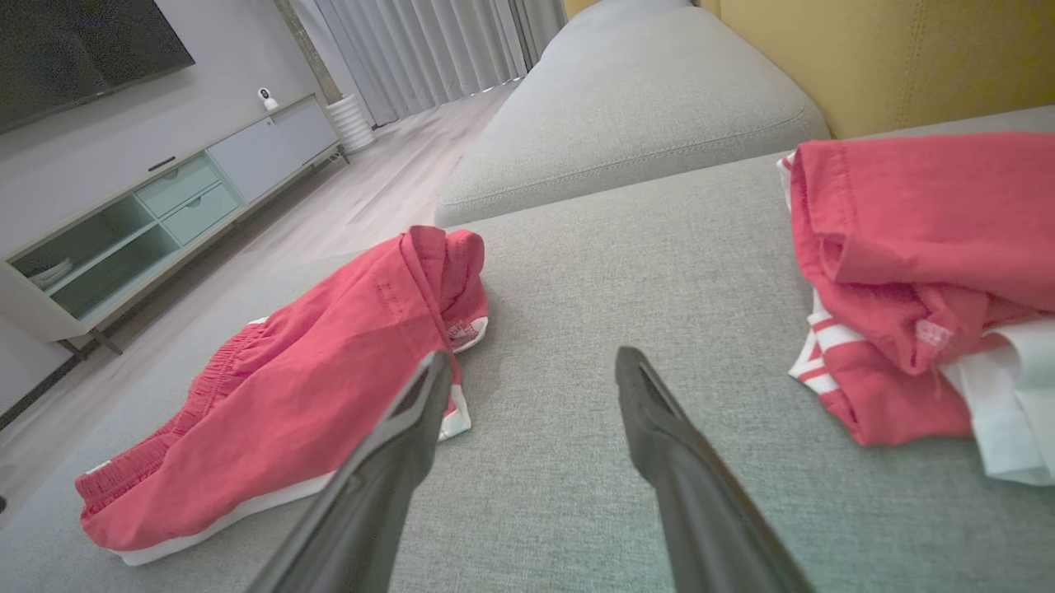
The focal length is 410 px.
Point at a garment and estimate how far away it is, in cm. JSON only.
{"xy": [289, 396], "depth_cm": 20.5}
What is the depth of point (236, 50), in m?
2.52
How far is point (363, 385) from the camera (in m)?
0.20
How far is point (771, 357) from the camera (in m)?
0.18
